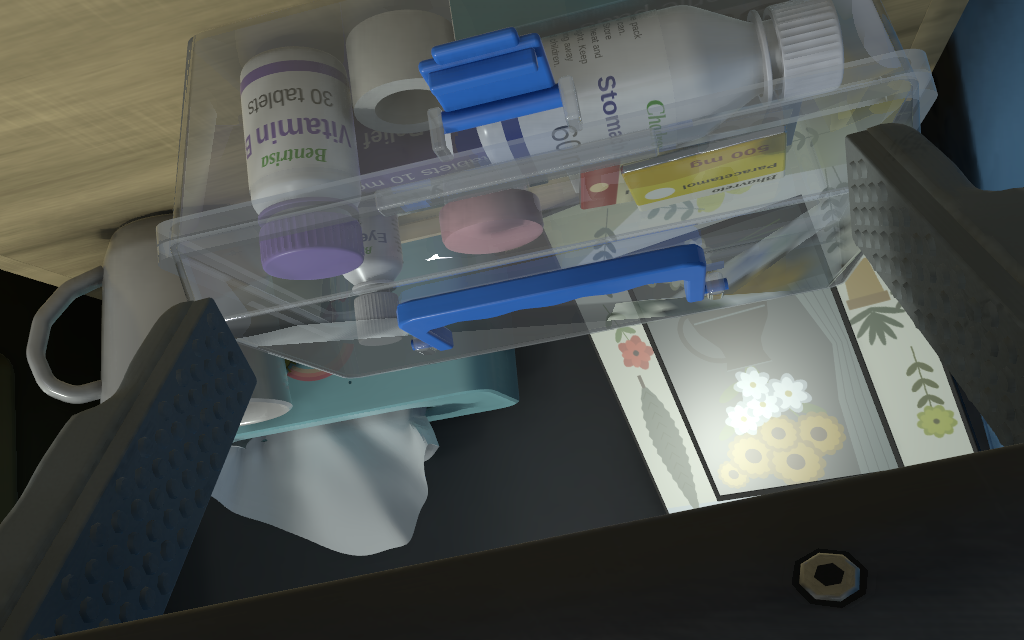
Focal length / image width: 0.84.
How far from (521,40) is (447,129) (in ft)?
0.125

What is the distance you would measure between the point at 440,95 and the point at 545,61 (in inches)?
1.18

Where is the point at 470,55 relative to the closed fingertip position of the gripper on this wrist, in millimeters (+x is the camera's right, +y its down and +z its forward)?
(-13, -57, 64)

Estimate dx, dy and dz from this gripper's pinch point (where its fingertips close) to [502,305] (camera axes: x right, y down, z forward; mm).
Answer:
(-5, 5, 108)

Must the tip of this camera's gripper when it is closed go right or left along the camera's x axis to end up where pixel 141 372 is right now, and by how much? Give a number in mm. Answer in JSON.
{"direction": "left", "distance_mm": 61}

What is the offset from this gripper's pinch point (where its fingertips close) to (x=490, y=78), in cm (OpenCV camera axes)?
(-0.8, -5.2, 6.5)

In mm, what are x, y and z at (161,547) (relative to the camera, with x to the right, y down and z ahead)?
(-50, 32, 123)

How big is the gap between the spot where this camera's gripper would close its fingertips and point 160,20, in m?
0.189

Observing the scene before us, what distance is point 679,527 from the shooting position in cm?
6.4

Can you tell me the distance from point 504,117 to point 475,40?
32 millimetres

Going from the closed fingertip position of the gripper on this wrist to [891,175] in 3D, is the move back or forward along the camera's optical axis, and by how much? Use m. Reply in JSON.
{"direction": "back", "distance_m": 0.028}

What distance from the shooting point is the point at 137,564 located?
116 millimetres

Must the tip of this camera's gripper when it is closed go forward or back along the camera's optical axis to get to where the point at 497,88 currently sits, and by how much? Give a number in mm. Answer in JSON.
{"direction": "forward", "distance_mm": 81}

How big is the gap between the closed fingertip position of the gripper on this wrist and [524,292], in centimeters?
10.4

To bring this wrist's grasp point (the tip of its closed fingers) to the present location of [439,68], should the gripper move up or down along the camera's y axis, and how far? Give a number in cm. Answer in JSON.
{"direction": "up", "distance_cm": 5.5}

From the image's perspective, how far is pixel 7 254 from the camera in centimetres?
44.4

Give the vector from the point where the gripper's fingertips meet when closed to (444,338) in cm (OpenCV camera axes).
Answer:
(-2.6, 1.6, 14.8)

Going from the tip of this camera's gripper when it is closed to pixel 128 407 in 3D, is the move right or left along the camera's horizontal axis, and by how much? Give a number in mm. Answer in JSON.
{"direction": "left", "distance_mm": 60}

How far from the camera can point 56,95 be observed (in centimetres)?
30.8

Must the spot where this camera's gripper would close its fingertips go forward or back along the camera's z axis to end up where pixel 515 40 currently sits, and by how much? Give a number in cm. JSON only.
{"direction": "forward", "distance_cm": 6.0}
